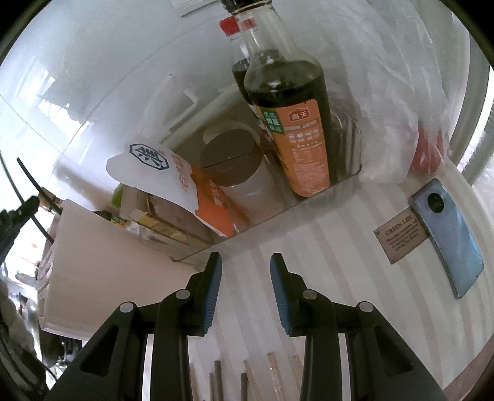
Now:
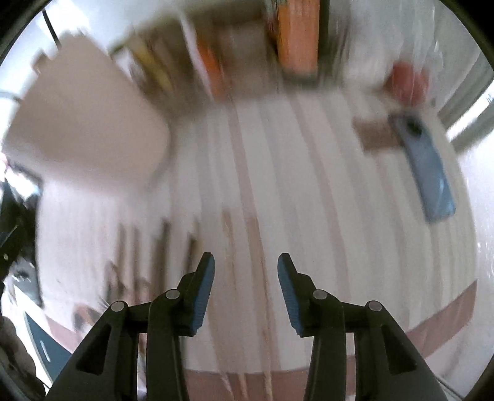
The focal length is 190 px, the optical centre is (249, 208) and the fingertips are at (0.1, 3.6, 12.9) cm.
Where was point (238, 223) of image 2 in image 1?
[282, 363]
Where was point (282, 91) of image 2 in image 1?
[300, 217]
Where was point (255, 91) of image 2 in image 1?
[273, 225]
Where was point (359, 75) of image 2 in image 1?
[376, 174]
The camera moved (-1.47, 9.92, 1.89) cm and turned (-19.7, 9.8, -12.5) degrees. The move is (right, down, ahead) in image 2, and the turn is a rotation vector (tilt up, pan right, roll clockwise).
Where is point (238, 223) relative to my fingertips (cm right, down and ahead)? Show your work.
In image 1: (282, 363)
Lens distortion: too large to triangulate
Depth by eye ~ 19.9 cm
Right of the camera = (x - centre x) * depth / focal length = (238 - 249) * 19.9 / 190 = -1.2 cm
Down from the camera = (y - centre y) * depth / focal length = (223 - 208) * 19.9 / 190 = 1.6 cm
Offset = (right, down, depth) - fingertips = (-1.2, 1.6, 19.9) - (0.1, 3.6, 12.9) = (-1.3, -2.0, 7.0) cm
Between the fingers? no
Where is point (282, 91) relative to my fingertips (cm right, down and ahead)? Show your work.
In image 1: (300, 217)
Lens distortion: too large to triangulate
Depth by eye ~ 22.2 cm
Right of the camera ~ 4.6 cm
Down from the camera ~ -16.0 cm
Offset = (right, down, depth) - fingertips = (4.6, -16.0, 22.2) - (0.1, 3.6, 12.9) = (4.5, -19.6, 9.3) cm
Between the fingers? no
